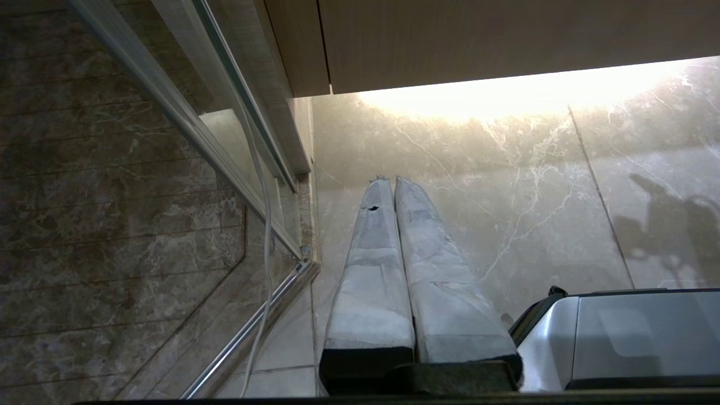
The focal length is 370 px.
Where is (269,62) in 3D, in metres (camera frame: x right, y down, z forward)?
(-0.107, -0.177, 0.430)

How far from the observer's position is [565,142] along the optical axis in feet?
2.535

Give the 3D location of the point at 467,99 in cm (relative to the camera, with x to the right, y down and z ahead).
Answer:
(24.1, -25.1, 81.7)

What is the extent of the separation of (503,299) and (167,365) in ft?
1.960

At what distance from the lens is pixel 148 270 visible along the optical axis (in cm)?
67.2

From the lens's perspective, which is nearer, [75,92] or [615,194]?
[615,194]

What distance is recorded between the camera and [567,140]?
2.538 feet

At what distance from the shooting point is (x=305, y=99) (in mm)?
707

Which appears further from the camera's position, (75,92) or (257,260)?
(75,92)

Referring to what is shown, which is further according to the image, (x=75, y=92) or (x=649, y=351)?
(x=75, y=92)

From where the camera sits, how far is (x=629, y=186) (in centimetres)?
73.4

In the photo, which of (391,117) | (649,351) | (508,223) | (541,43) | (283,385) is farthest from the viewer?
(391,117)

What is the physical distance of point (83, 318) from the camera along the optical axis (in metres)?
0.646

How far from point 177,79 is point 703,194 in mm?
939

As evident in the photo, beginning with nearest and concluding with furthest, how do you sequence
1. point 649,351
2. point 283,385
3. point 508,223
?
point 649,351 → point 283,385 → point 508,223

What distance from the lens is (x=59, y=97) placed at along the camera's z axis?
81.8cm

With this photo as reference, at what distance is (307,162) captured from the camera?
2.229 ft

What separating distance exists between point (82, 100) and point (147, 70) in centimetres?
79.7

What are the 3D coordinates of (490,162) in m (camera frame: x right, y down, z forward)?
(0.273, -0.102, 0.762)

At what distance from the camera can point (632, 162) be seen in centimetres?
75.2

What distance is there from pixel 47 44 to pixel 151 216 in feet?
1.835

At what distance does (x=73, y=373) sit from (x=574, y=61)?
3.134 feet

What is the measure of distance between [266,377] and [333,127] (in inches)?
20.10
